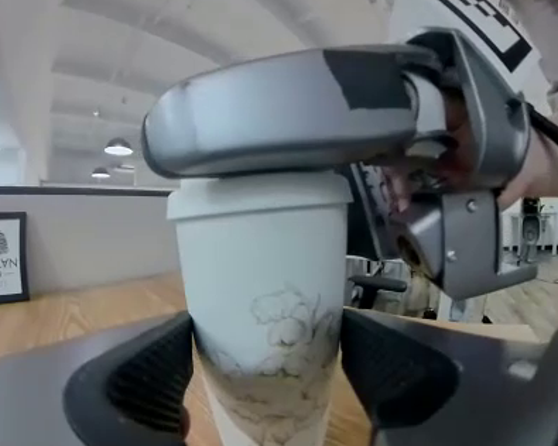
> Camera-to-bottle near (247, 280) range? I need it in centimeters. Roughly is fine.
approximately 7 centimeters
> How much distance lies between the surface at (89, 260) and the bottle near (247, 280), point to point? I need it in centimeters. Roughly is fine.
approximately 60 centimeters
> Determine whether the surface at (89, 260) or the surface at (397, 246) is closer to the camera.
the surface at (397, 246)
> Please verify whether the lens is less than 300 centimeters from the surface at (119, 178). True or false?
false
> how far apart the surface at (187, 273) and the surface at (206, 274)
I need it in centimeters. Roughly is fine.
approximately 1 centimeter
